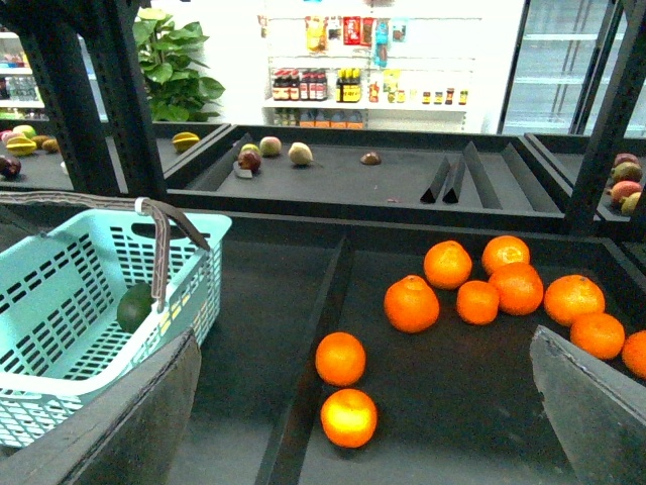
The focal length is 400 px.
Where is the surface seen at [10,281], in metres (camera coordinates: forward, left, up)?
(0.578, 0.454, -0.049)

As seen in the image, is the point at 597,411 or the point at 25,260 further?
the point at 25,260

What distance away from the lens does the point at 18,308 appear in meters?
0.59

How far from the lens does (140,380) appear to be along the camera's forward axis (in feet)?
0.26

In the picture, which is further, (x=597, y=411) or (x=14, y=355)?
(x=14, y=355)

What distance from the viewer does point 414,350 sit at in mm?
685

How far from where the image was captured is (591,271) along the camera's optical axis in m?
0.86

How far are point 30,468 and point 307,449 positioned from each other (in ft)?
1.76

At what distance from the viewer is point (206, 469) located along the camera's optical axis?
1.685 ft

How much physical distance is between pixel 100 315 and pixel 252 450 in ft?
1.35

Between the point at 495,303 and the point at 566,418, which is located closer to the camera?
the point at 566,418

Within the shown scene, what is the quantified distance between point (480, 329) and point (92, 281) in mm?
714

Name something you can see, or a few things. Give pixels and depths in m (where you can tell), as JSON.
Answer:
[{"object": "avocado", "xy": [133, 305]}, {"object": "basket", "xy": [61, 303], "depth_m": 0.661}]

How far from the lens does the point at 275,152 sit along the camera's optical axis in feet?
5.10

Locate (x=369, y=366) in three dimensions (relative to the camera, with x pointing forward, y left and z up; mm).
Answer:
(663, -77, -196)

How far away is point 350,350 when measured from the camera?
1.977 feet

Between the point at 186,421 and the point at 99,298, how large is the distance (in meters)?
0.76

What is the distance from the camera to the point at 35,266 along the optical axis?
616 millimetres
